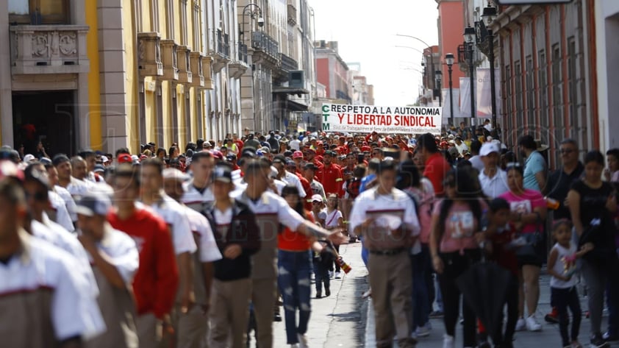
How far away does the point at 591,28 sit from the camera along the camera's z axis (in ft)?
60.0

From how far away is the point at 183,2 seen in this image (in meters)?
39.0

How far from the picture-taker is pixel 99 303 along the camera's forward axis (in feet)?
25.3

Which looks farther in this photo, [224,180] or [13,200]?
[224,180]

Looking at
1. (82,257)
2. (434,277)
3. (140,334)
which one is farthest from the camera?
(434,277)

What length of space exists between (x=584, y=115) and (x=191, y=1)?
24.3 metres

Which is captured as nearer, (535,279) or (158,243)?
(158,243)

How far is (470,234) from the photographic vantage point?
10484 mm

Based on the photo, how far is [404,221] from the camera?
35.0 ft

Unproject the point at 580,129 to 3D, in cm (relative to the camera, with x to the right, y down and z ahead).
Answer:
(441, -72, 1941)

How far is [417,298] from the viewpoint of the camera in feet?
40.4

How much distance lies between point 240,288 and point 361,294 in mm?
6699

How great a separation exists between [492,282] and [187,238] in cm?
277

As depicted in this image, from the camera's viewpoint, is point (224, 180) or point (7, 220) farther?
point (224, 180)

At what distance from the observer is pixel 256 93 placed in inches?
2549

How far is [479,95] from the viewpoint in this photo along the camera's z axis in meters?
32.2

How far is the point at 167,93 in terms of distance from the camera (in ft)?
116

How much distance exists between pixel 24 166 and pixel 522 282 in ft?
17.2

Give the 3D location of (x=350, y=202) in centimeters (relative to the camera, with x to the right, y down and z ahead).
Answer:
(70, 49, 2031)

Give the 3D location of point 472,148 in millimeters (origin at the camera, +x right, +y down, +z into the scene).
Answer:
(2355, -372, 17234)

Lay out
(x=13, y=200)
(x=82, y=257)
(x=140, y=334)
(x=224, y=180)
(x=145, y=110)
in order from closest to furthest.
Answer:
(x=13, y=200) < (x=82, y=257) < (x=140, y=334) < (x=224, y=180) < (x=145, y=110)

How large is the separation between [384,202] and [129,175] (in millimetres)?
3080

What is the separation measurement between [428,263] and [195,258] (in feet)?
11.7
